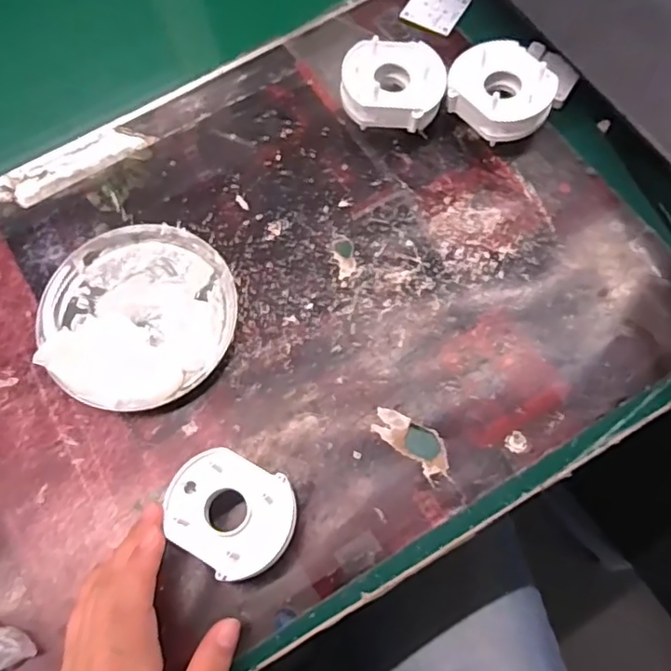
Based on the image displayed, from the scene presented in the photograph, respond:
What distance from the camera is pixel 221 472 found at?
0.318 m

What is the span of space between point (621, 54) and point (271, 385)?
0.325 metres

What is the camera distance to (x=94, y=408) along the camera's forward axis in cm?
36.4

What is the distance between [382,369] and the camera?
0.367 meters

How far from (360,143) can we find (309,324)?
0.484ft

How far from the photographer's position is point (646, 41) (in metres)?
0.414

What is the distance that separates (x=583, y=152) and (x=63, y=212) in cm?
37.7

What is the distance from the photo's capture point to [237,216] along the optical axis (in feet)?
1.367

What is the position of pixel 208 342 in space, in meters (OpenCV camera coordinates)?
(-0.083, 0.005, 0.377)

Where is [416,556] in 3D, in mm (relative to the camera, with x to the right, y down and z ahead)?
(46, 127, 323)

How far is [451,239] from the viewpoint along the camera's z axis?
40.2cm

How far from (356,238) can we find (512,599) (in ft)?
1.121

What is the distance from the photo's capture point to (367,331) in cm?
37.8

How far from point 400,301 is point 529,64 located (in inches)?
7.25

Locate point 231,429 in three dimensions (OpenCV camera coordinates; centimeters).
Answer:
(-6.5, 5.9, 35.7)

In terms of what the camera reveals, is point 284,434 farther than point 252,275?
No

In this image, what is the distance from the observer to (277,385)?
14.38 inches

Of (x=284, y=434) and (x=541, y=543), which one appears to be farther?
(x=541, y=543)

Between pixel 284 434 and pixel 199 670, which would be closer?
pixel 199 670

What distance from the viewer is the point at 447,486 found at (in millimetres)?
335

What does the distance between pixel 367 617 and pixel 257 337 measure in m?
0.601

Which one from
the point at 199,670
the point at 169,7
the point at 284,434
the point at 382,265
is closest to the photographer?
the point at 199,670

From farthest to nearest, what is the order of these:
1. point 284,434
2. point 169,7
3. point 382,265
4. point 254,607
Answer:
point 169,7 → point 382,265 → point 284,434 → point 254,607
